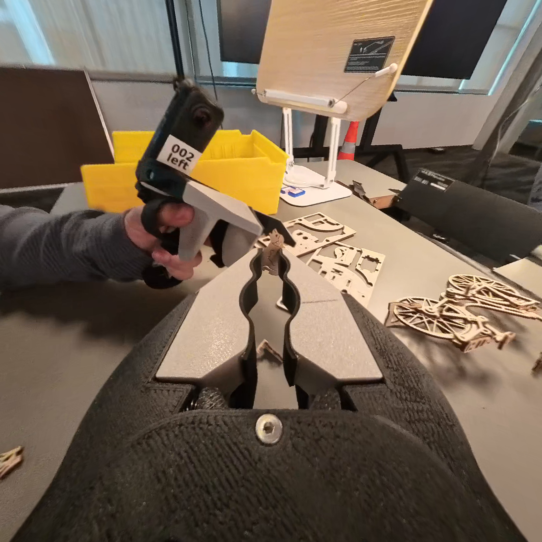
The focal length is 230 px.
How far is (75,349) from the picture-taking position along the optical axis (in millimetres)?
208

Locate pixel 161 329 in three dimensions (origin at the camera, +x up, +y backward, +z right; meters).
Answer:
(-0.020, -0.080, -0.039)

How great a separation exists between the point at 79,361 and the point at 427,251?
1.493 ft

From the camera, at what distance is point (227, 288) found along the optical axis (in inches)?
3.93

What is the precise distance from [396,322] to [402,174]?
78.84 inches

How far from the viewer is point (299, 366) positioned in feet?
0.230

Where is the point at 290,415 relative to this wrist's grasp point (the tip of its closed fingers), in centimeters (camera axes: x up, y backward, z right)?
(-4.7, 10.1, 0.5)

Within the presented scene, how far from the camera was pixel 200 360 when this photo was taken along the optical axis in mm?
69

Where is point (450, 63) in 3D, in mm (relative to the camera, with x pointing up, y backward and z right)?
(1272, -1395, 1100)

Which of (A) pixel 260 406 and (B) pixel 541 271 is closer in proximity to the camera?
(A) pixel 260 406

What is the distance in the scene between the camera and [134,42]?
1896mm

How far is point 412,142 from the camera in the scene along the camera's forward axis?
3463 millimetres

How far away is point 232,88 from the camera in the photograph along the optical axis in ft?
7.530

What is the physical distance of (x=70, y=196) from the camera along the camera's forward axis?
17.54 inches

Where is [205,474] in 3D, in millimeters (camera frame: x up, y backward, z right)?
(-39, -44, -12)

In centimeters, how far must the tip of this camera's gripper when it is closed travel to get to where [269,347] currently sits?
10.1

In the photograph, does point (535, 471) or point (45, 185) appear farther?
point (45, 185)

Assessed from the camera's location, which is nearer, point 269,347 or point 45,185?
point 269,347

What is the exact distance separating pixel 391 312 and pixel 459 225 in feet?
1.075

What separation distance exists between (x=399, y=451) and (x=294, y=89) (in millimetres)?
559

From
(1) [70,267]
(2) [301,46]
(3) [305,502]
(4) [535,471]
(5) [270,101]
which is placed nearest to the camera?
(3) [305,502]

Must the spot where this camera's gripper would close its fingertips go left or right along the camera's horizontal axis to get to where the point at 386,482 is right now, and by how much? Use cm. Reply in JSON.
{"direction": "right", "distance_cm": 2.2}

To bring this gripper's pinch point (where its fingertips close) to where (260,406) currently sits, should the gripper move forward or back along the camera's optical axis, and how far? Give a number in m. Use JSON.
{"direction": "forward", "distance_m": 0.027}

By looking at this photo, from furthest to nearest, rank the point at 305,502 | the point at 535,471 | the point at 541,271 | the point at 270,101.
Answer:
the point at 270,101, the point at 541,271, the point at 535,471, the point at 305,502

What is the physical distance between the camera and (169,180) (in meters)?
0.163

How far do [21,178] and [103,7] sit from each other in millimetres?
1526

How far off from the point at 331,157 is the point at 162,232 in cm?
39.9
